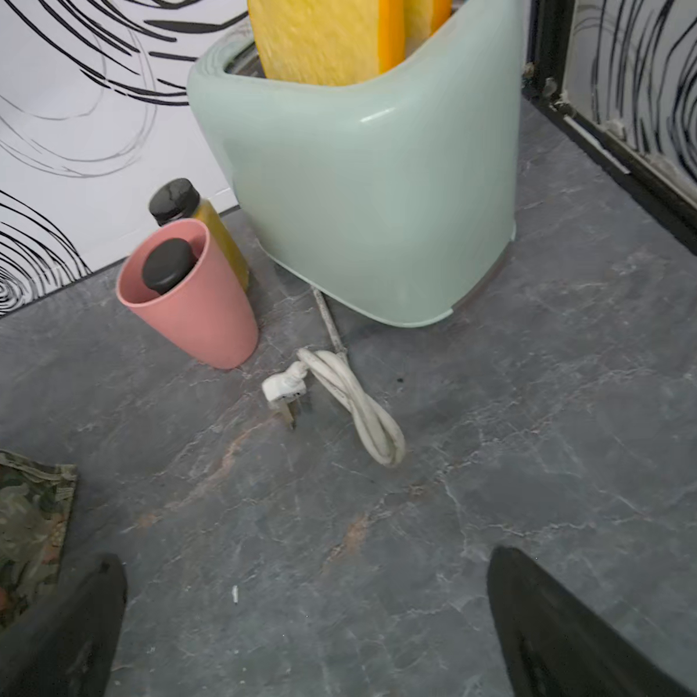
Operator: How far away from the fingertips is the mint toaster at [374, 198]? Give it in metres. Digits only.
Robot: 0.171
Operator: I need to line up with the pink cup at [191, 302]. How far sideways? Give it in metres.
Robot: left: 0.080
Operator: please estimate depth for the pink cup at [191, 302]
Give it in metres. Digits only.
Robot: 0.267
